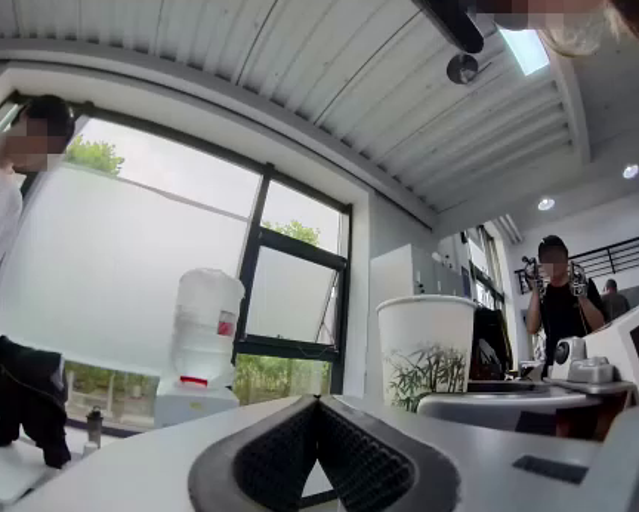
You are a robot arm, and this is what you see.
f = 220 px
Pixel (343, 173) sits 215.5 centimeters from the camera.
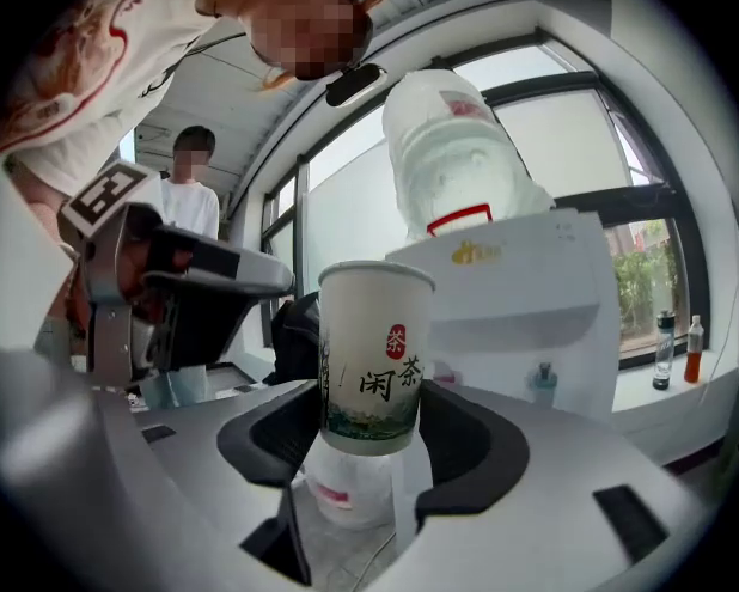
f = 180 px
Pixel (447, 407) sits 6.3 centimeters from the camera.
